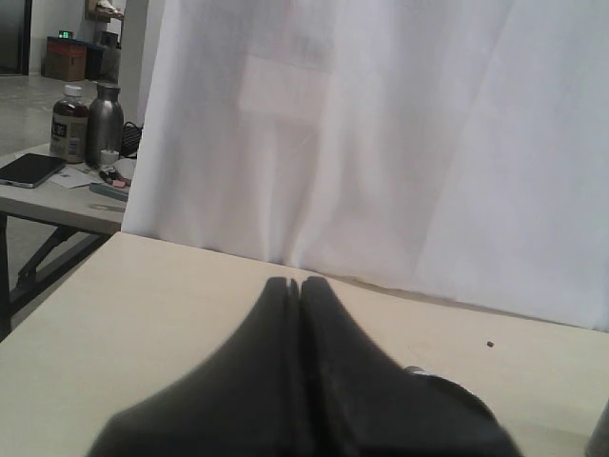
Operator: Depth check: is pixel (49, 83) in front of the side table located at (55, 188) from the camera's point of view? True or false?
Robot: false
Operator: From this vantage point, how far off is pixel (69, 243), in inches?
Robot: Around 49.6 in.
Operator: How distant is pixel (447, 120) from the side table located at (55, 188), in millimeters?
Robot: Roughly 711 mm in a straight line.
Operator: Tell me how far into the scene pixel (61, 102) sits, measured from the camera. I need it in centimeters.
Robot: The depth is 102.0 cm.
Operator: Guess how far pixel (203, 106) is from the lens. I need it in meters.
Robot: About 0.661 m from the camera.
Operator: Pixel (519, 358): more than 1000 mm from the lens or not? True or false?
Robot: false
